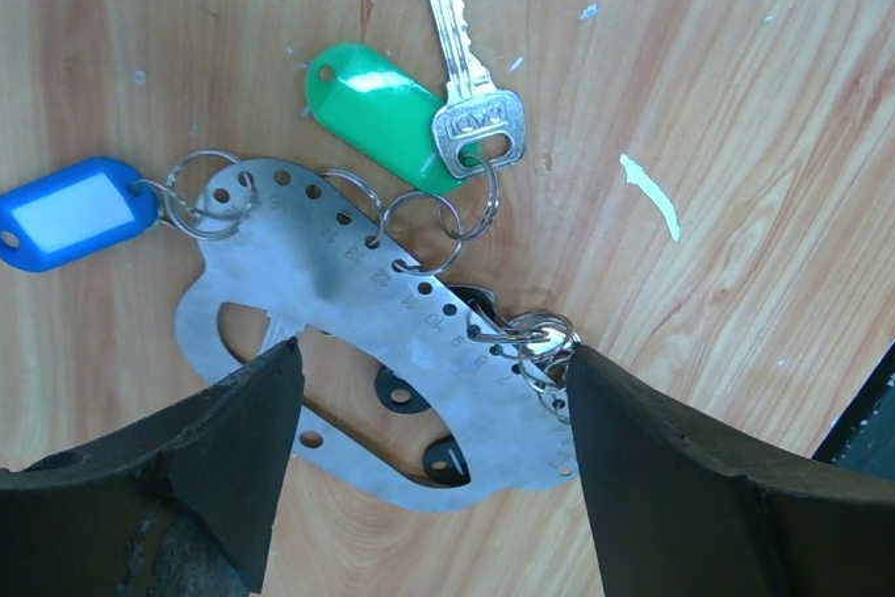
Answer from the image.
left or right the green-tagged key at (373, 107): left
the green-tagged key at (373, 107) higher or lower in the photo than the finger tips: higher
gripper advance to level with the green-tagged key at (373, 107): 42mm
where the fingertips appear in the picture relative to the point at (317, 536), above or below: above
